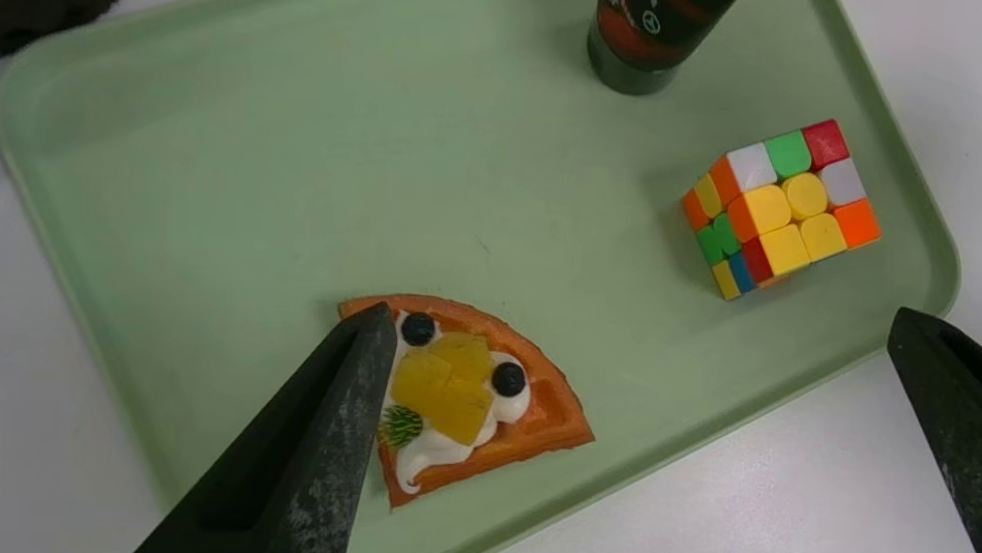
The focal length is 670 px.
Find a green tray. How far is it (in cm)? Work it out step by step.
Pixel: (314, 138)
Opposite edges: (105, 376), (846, 22)
Size in the image = sqrt((846 - 105)^2 + (376 - 22)^2) = 821 px
Actual size ≈ 38.7 cm
Distance from the camera = focal length * actual size / size in the image = 670 * 38.7 / 821 = 31.6 cm
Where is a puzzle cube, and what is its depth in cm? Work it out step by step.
Pixel: (778, 210)
Opposite edges: (697, 240), (857, 173)
Size in the image = sqrt((857 - 697)^2 + (240 - 173)^2) = 173 px
Actual size ≈ 7.5 cm
Distance from the camera = focal length * actual size / size in the image = 670 * 7.5 / 173 = 29.0 cm
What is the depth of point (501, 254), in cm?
30.5
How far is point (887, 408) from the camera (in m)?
0.34
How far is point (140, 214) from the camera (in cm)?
27.6
